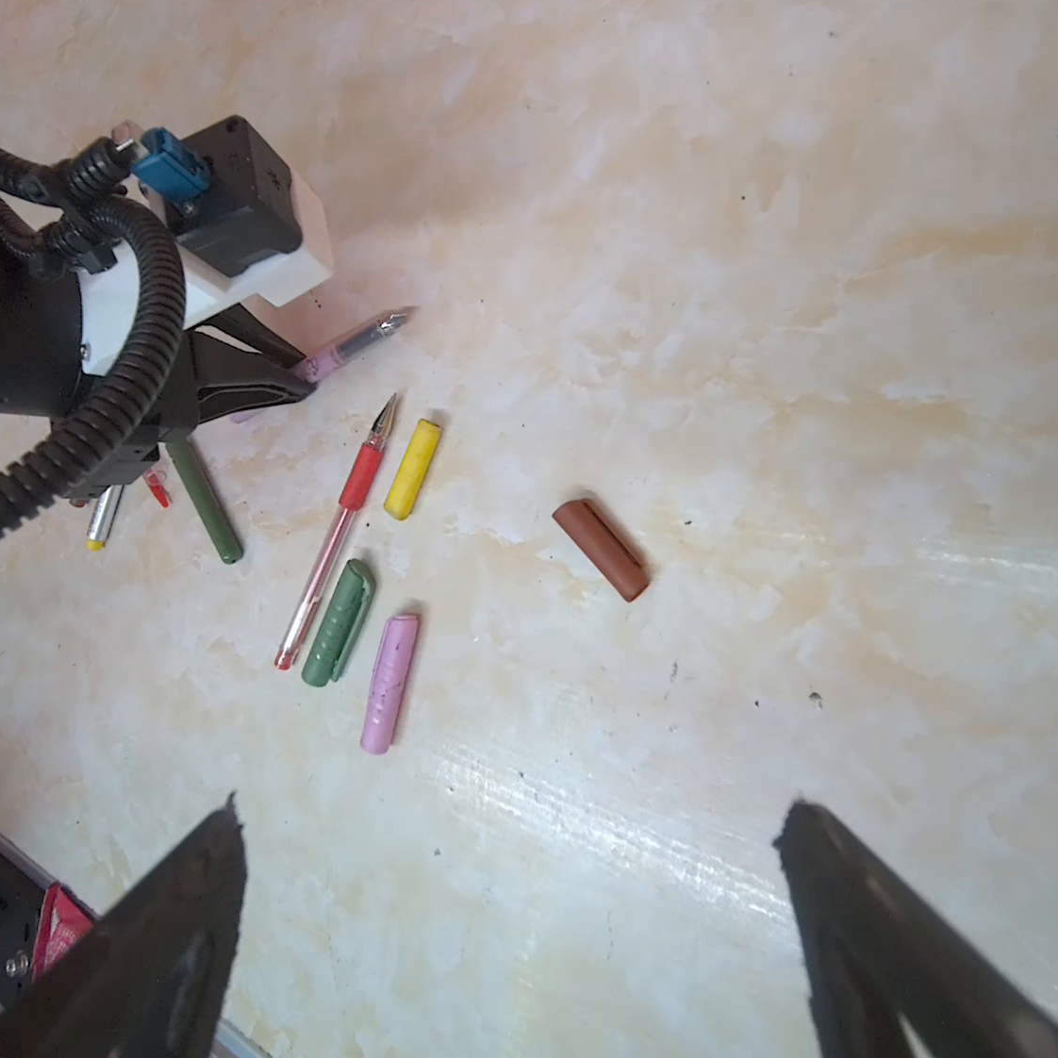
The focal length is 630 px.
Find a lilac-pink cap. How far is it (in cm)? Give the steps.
Position in the image: (389, 683)
Edge pixels: (374, 755), (404, 613)
Size in the image = √((404 − 374)² + (755 − 613)²) = 145 px
Real size ≈ 6.0 cm
Depth = focal length × real size / size in the image = 630 × 6.0 / 145 = 26.1 cm
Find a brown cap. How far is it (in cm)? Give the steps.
Position in the image: (600, 548)
Edge pixels: (568, 501), (645, 589)
Size in the image = √((645 − 568)² + (589 − 501)²) = 117 px
Real size ≈ 4.1 cm
Depth = focal length × real size / size in the image = 630 × 4.1 / 117 = 22.1 cm
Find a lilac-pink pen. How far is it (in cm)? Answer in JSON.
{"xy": [328, 357], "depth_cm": 31.2}
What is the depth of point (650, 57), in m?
0.24
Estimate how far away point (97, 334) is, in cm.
22.1
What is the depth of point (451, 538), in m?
0.28
